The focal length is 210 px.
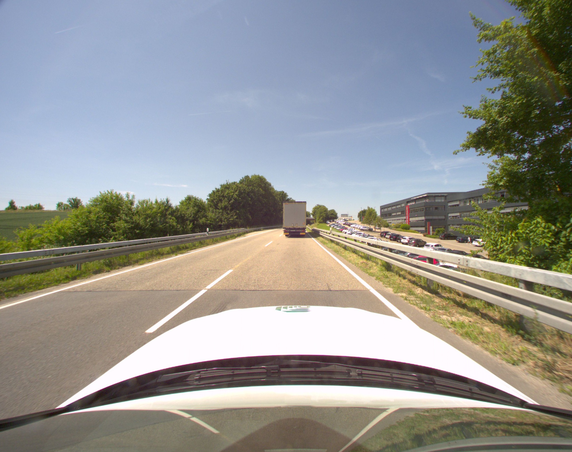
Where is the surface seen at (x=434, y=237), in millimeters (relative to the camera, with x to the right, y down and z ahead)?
(39104, 3364, 58003)

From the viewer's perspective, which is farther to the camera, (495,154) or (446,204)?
(446,204)

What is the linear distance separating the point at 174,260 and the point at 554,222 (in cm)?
1324

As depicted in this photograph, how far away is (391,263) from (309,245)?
10348 mm

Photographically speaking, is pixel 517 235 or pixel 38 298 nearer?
pixel 38 298

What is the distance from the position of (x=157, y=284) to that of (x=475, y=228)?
40.8ft

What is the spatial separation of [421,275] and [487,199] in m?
7.36

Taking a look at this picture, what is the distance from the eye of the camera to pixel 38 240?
1877 cm

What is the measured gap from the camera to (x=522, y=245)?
19.8 feet

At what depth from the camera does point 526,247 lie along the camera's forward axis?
588 cm

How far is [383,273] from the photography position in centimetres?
629

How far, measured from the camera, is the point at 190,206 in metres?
35.4

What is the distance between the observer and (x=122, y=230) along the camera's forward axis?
70.3ft

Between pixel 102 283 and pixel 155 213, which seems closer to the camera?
pixel 102 283

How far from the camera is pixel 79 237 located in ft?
67.2

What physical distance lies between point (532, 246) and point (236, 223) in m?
44.7

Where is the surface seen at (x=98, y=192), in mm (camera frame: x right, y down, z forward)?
(-20219, -3361, 22630)

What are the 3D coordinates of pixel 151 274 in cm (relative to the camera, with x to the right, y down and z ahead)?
(-451, 160, 695)

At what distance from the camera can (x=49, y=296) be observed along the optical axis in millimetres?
5029

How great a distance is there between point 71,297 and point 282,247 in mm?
10969

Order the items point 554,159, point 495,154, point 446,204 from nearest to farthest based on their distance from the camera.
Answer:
point 554,159 < point 495,154 < point 446,204

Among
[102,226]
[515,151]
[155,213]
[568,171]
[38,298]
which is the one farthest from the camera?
[155,213]

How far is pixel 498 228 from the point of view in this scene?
747 cm
